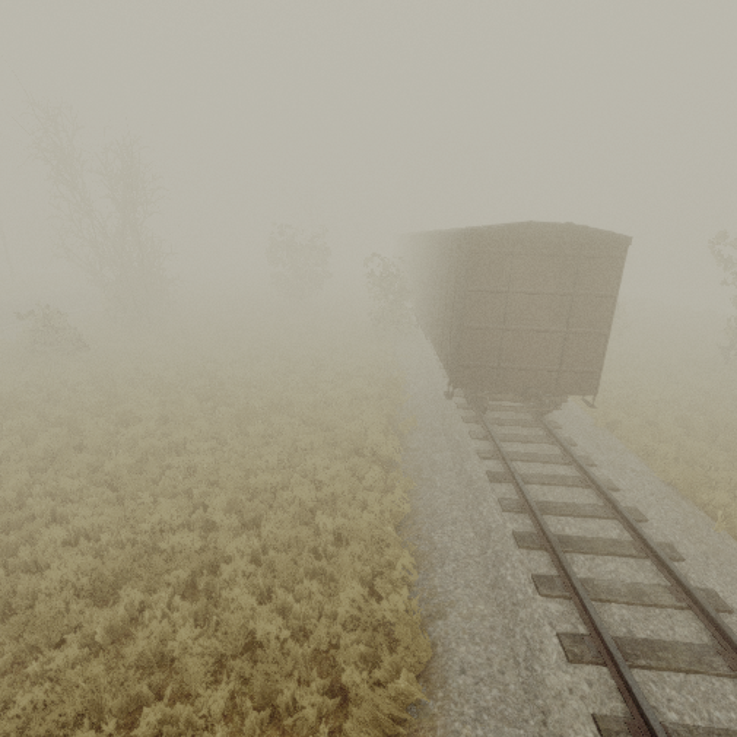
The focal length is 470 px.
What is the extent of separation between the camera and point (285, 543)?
764cm

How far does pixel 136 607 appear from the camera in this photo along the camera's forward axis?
626 cm

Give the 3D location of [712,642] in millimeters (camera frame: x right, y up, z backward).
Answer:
(4228, -3391, -5914)

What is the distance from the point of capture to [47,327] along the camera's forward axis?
57.3ft

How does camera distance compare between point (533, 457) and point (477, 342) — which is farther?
point (477, 342)

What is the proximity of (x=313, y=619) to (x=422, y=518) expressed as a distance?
115 inches

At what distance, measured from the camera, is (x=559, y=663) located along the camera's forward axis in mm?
5435

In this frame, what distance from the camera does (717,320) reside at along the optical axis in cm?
3418

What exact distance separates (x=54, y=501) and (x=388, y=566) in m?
6.34

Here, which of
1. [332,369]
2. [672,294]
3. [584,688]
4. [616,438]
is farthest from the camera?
[672,294]

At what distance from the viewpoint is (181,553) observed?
697cm

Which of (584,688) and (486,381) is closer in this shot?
(584,688)

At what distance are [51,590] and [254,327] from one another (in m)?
19.3

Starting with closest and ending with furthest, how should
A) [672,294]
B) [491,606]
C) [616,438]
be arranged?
[491,606] < [616,438] < [672,294]

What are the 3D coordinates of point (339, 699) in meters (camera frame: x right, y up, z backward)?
(-0.35, -3.91, -5.37)

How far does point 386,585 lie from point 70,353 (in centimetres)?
1710

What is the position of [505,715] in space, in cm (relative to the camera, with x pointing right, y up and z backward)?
(144, -368, -492)

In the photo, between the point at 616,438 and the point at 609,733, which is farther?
the point at 616,438

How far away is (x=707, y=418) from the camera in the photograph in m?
14.4

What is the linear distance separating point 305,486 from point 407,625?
3.63 m

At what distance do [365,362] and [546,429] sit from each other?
316 inches

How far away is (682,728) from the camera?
4745 mm

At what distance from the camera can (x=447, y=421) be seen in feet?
41.7
